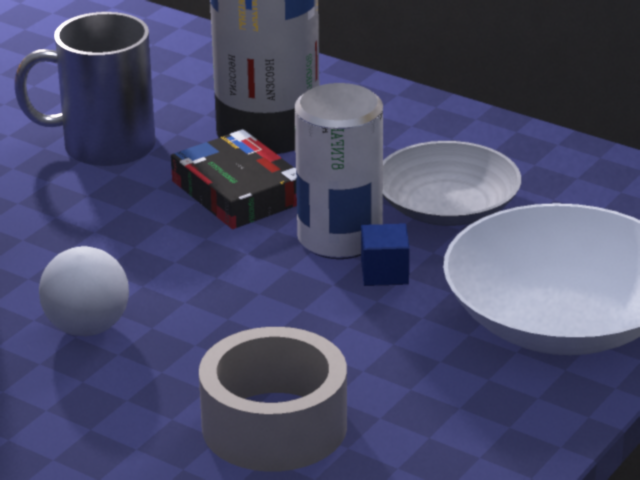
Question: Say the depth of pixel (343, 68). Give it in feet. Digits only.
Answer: 6.2

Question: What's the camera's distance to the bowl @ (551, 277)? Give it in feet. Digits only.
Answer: 5.3

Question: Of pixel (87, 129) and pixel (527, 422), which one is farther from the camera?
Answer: pixel (87, 129)

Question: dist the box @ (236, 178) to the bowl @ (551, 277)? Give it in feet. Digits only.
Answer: 0.9

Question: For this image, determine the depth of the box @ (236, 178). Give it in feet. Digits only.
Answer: 5.5

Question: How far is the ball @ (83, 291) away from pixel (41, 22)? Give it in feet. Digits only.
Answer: 1.8

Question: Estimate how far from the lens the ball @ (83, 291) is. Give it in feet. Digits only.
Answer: 5.0

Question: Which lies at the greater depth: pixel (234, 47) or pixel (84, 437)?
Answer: pixel (234, 47)

